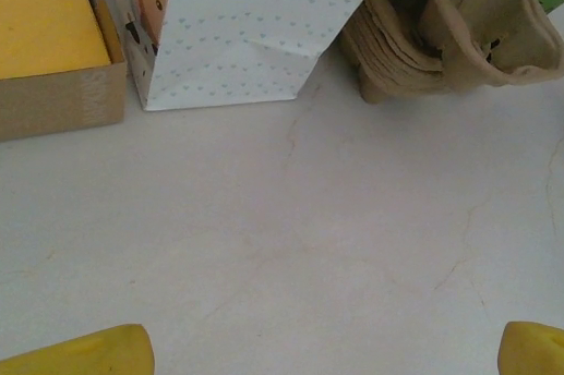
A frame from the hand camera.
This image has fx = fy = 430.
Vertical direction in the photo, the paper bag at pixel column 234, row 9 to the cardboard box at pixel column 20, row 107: down.
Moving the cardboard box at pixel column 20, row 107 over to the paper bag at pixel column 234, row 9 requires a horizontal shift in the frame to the right.
